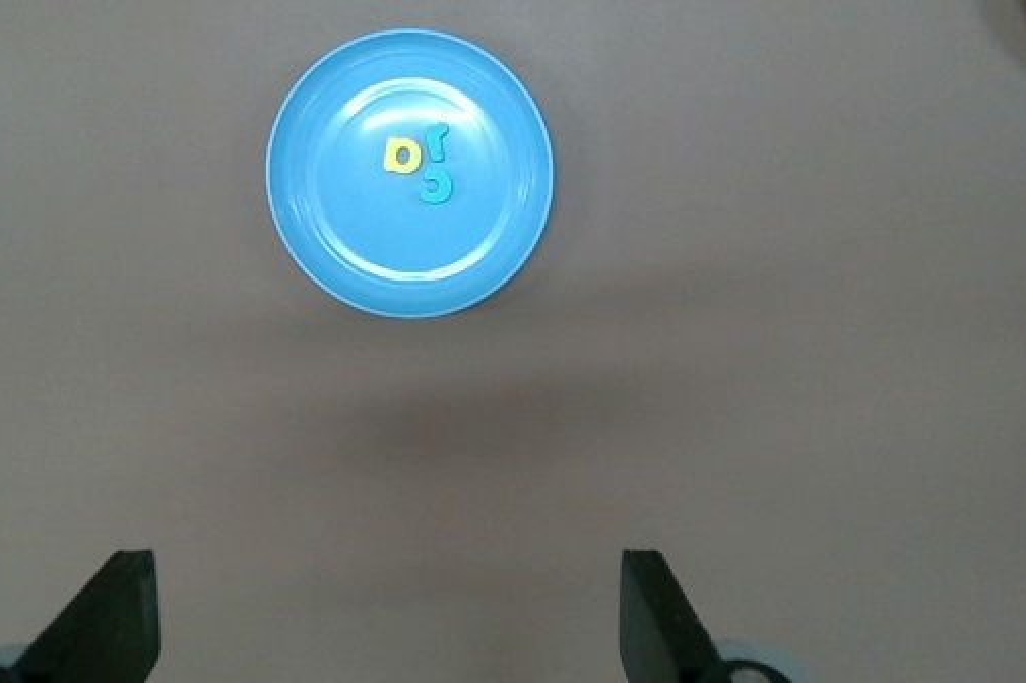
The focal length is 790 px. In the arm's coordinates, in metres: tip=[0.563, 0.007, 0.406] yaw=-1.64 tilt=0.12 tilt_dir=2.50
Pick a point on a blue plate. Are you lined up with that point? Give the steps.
Blue plate: pixel (409, 153)
Where the gripper would land: (465, 245)
Error right in the image ≈ -0.039 m
Error up in the image ≈ 0.065 m
Image right, in the arm's axes = (cos(yaw), sin(yaw)) = (cos(-1.64), sin(-1.64)) = (-0.069, -0.998)
Image up, in the arm's axes = (-sin(yaw), cos(yaw)) = (0.998, -0.069)
Move = error right * image right + error up * image up = -0.039 * (-0.069, -0.998) + 0.065 * (0.998, -0.069) = (0.068, 0.034) m
Goal = tip + move = (0.563, 0.007) + (0.068, 0.034) = (0.631, 0.041) m
Distance to move = sqrt(0.068^2 + 0.034^2) = 0.076 m
Lined up (within 0.02 m)? 0.076 >= 0.02, so no
